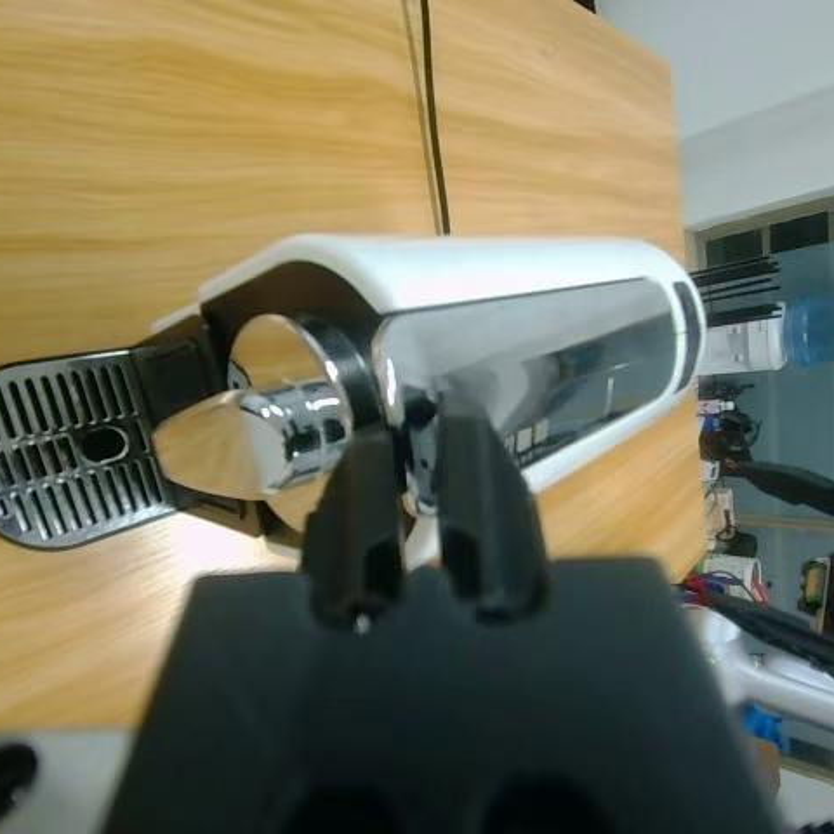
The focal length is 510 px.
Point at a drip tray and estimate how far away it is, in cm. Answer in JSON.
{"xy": [51, 433], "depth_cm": 22.7}
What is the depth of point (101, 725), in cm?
26.7
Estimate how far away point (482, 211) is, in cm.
47.6
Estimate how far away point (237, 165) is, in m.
0.312
